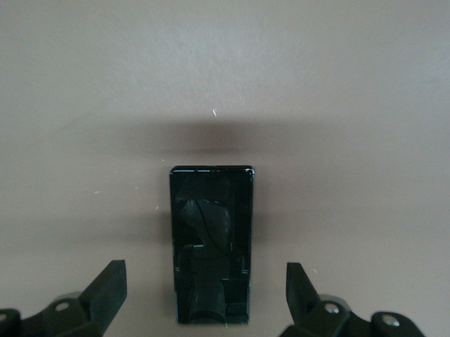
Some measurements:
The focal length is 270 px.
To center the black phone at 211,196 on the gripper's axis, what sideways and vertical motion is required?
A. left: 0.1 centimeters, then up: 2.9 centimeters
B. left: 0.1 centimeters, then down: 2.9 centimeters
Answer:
A
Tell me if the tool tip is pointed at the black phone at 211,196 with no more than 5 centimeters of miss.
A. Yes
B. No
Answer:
A
